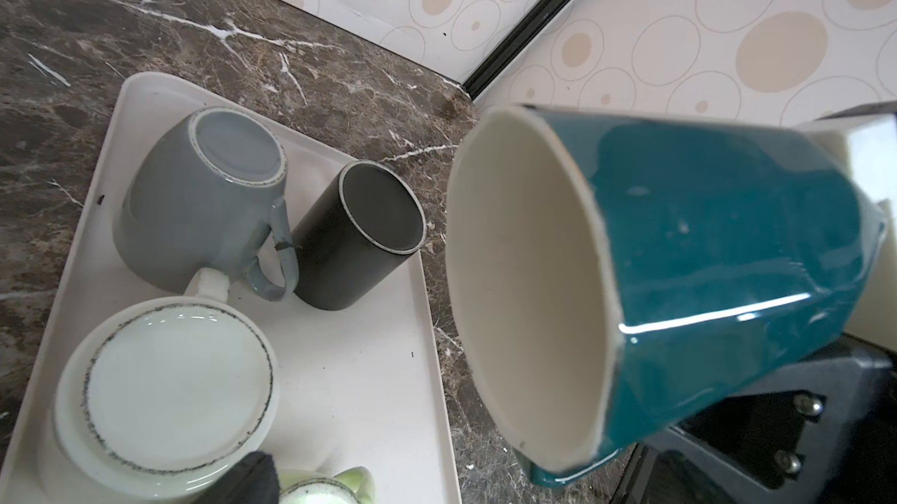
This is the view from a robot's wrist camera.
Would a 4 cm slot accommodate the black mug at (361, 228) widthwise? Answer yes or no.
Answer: no
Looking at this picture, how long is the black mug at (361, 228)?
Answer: I make the black mug at (361, 228) about 12.2 cm.
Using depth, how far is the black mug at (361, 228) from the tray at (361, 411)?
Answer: That's roughly 14.2 cm.
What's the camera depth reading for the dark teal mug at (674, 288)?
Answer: 6.6 cm or so.
